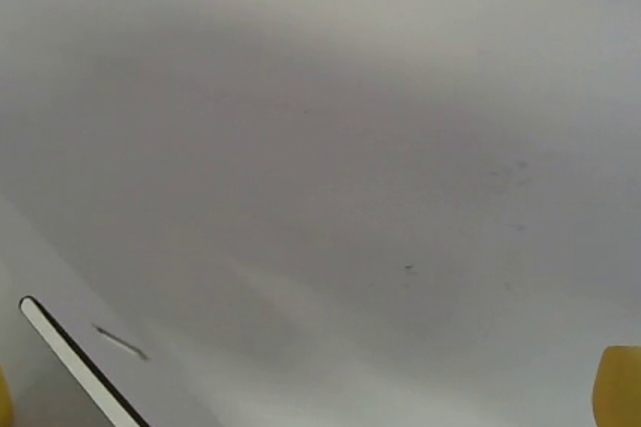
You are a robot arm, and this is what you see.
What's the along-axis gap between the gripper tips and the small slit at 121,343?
Roughly 14 cm.
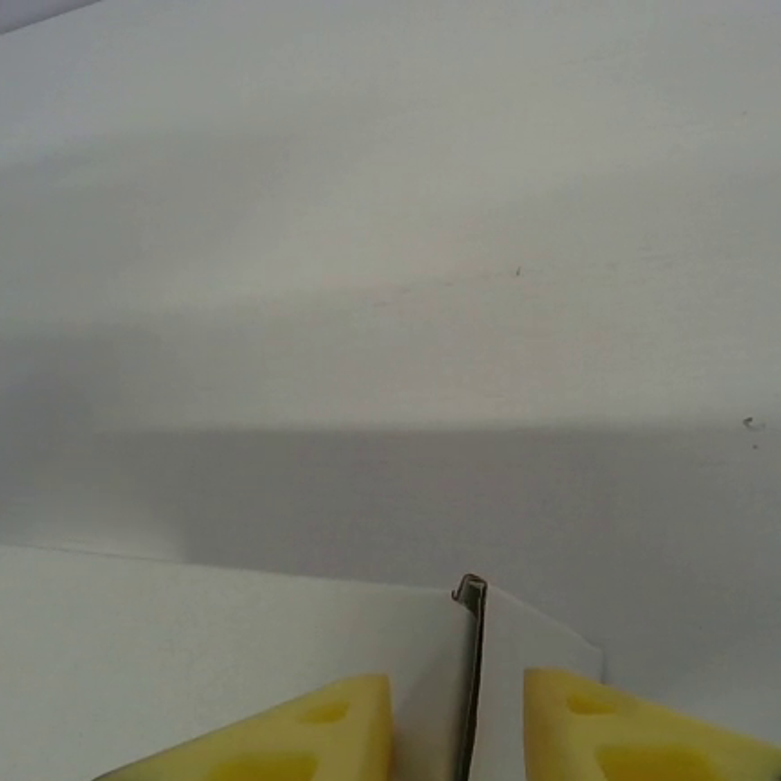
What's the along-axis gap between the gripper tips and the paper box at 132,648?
Roughly 3 cm.
